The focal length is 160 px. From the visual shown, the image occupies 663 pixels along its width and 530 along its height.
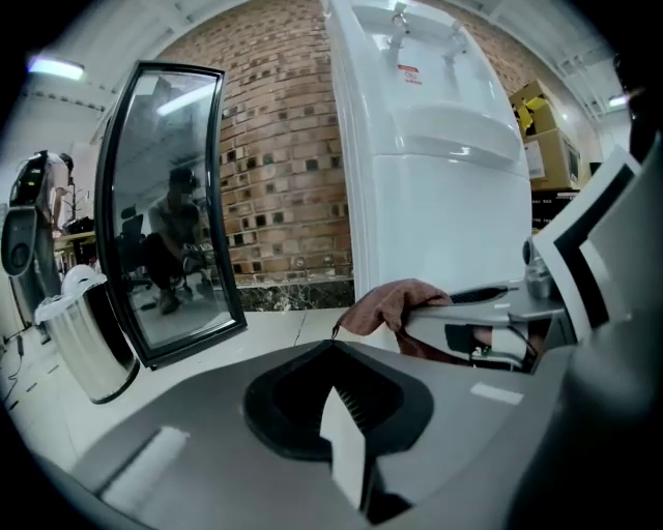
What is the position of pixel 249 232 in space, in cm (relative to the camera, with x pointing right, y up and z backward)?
(-32.6, 12.8, -58.2)

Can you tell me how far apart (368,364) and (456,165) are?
8.54 inches

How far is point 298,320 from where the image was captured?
1.822 feet

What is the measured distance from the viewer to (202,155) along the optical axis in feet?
1.162

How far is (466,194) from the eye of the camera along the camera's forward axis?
0.140m

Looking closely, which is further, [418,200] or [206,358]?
[206,358]

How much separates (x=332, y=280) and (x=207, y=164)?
590mm

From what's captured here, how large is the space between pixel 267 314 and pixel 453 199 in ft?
2.239

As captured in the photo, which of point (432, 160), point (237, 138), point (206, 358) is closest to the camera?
point (432, 160)

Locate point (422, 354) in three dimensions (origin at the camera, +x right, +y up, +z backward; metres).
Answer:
(0.081, -0.080, -0.114)

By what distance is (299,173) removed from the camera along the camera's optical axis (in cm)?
52.1

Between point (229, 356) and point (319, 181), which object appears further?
point (319, 181)

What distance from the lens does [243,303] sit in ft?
2.082

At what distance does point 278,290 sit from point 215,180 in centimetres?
45.2

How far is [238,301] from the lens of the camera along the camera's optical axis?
0.475m

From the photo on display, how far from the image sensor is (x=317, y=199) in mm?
541

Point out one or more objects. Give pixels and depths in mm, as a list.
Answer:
- cloth [388,304]: 125 mm
- dispenser [435,206]: 146 mm

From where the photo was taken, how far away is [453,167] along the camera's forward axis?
133 millimetres
